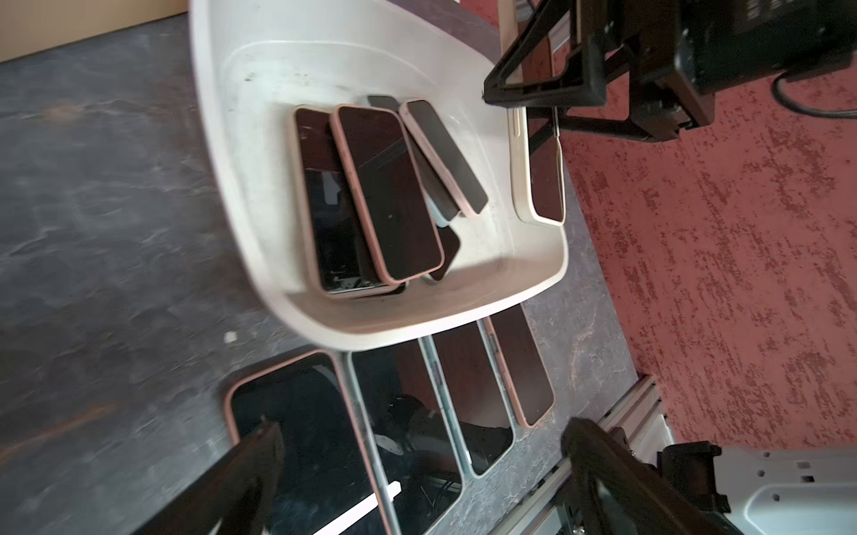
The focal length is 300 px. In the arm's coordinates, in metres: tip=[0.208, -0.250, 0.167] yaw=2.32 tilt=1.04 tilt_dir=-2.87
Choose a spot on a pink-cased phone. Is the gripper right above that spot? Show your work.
Pink-cased phone: pixel (388, 279)
Where the gripper would land: (291, 418)
Error right in the picture ≈ 0.049 m
Error up in the picture ≈ 0.094 m
Picture right, in the arm's axes = (cos(yaw), sin(yaw)) = (cos(2.32), sin(2.32)) = (-0.681, 0.732)
Picture up, in the arm's axes = (-sin(yaw), cos(yaw)) = (-0.732, -0.681)
Move = error right × picture right + error up × picture up = 0.049 × (-0.681, 0.732) + 0.094 × (-0.732, -0.681) = (-0.102, -0.028) m
Target = tip + move = (0.208, -0.250) + (-0.102, -0.028) = (0.106, -0.278) m
Distance to move = √((-0.102)² + (-0.028)²) = 0.106 m
Lined up (within 0.02 m)? 0.106 ≥ 0.02, so no
